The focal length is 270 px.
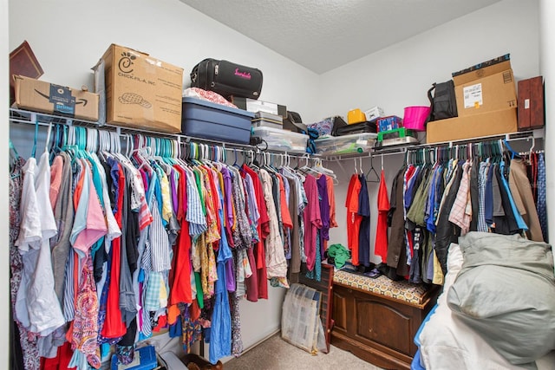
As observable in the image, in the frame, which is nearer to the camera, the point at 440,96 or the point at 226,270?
the point at 226,270

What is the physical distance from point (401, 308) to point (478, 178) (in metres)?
1.17

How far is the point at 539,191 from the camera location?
1.63m

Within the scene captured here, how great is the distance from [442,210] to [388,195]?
72 cm

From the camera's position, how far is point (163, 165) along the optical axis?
155 centimetres

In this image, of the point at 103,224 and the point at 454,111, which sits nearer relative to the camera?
the point at 103,224

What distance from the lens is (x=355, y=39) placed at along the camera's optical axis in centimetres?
257

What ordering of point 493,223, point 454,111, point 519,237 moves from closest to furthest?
point 519,237 < point 493,223 < point 454,111

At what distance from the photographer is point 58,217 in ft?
3.79

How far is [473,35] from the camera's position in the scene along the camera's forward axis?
86.4 inches

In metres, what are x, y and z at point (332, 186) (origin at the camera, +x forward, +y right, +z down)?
(2.49, 0.51, 0.02)

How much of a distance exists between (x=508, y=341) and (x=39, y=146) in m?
2.26

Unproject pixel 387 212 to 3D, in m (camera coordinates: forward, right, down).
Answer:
(2.50, 1.03, 0.26)

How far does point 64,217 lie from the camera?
1163mm

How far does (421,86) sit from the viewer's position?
2482 millimetres

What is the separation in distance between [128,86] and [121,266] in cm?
92

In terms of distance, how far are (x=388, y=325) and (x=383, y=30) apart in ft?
8.52

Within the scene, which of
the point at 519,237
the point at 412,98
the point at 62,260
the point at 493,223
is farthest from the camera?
the point at 412,98

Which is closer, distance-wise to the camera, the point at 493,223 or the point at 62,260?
the point at 62,260

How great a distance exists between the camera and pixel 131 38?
180 cm

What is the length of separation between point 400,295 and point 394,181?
0.95 metres

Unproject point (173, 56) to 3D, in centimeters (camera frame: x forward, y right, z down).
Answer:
(202, -79, -97)

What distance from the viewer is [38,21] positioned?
57.1 inches
